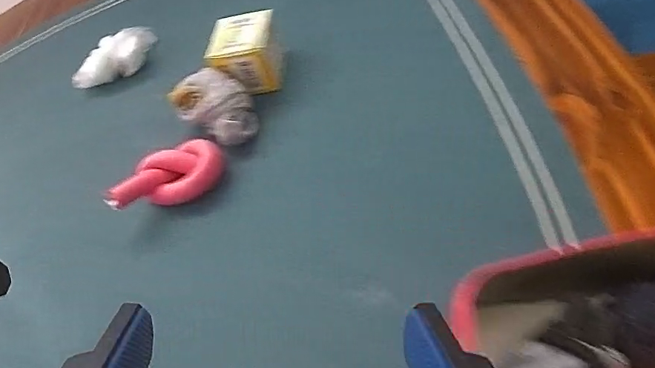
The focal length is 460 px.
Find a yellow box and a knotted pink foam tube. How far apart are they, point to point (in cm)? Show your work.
Yellow box: pixel (242, 46), depth ≈ 32.6 cm
Knotted pink foam tube: pixel (173, 176), depth ≈ 32.0 cm
Offset in the image plane ≈ 10.9 cm
Depth offset = 32.6 - 32.0 = 0.6 cm
Total distance = √(offset in the image plane² + depth offset²) = √(10.9² + 0.6²) = 10.9 cm
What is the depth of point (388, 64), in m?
0.34
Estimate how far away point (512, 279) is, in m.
0.17
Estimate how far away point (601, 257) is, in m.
0.17
